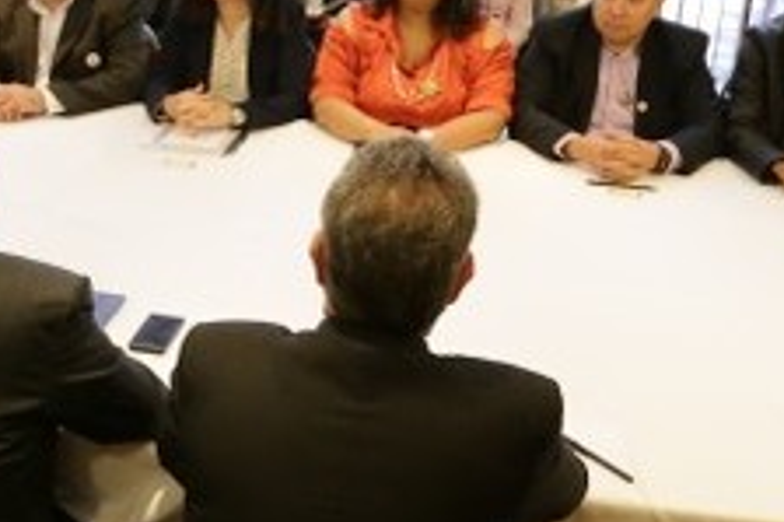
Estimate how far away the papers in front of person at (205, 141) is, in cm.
268.6
